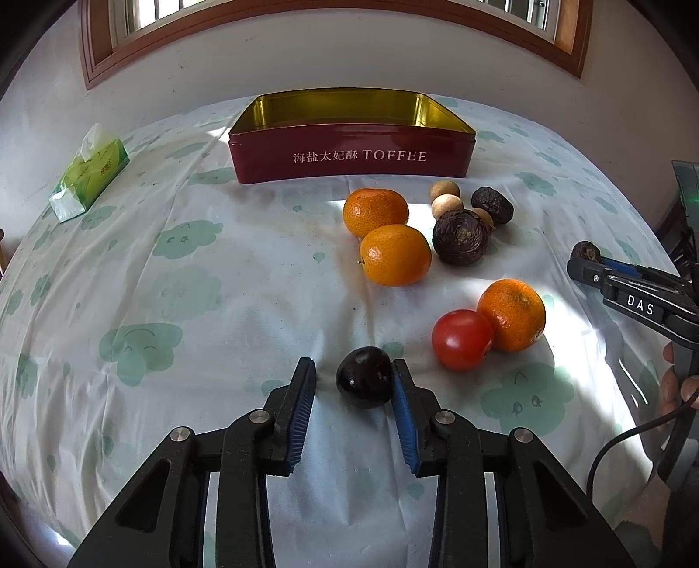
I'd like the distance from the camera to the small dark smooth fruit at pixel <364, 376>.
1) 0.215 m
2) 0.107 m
2) 0.107 m

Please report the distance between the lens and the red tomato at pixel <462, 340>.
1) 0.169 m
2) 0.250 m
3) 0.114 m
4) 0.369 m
3) 0.114 m

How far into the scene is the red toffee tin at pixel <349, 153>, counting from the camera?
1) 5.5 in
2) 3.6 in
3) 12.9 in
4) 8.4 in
4) 8.4 in

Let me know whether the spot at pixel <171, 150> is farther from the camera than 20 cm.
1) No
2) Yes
2) Yes

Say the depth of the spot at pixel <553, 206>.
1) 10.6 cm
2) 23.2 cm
2) 23.2 cm

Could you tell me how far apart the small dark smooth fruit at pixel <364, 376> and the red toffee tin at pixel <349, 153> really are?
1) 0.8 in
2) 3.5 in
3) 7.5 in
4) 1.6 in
3) 7.5 in

